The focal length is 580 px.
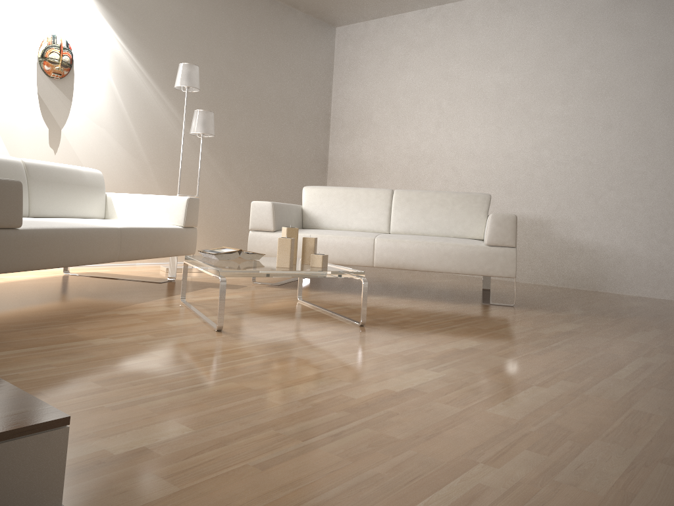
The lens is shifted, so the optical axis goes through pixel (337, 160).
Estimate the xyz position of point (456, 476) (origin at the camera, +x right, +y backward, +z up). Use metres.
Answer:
(0.24, -1.14, -0.62)

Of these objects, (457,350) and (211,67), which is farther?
(211,67)

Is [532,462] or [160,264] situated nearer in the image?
[532,462]

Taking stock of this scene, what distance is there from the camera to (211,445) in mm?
1228

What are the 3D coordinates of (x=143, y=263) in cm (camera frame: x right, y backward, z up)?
(-166, -495, -88)

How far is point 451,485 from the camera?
43.4 inches

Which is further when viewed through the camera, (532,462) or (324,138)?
(324,138)

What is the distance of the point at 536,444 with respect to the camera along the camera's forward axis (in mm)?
1335

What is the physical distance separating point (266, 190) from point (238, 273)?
3652mm

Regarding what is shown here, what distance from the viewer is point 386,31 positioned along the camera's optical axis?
6.56 m

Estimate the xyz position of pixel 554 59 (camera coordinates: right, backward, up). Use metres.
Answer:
(2.00, -5.30, 0.93)

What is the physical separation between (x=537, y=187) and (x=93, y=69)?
3.96 m

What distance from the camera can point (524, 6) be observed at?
18.2 ft

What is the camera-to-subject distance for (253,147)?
596 cm

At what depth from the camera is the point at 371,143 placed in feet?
21.4

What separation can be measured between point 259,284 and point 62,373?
2.35m

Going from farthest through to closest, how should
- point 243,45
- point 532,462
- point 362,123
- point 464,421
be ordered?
point 362,123
point 243,45
point 464,421
point 532,462

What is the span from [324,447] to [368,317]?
1.71 meters

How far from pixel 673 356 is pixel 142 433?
2153 mm

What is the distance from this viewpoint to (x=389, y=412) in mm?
1498

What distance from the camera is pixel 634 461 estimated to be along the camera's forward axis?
1.27m

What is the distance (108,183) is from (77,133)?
47cm

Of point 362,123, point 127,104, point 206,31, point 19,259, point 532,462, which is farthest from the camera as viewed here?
point 362,123
